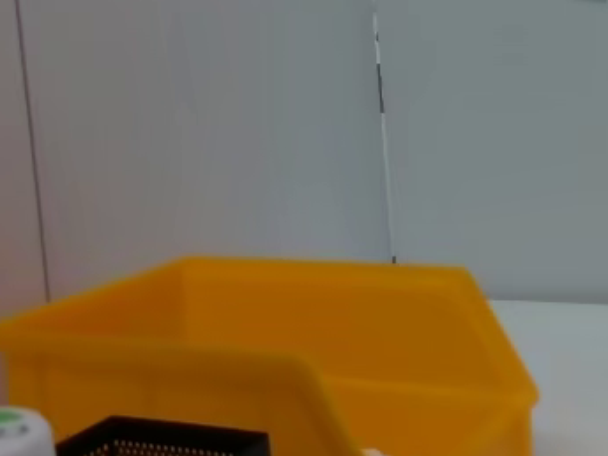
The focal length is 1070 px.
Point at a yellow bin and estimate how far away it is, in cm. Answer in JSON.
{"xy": [336, 357], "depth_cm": 55.5}
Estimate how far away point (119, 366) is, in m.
0.457
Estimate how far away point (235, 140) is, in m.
0.749
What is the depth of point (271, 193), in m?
0.784
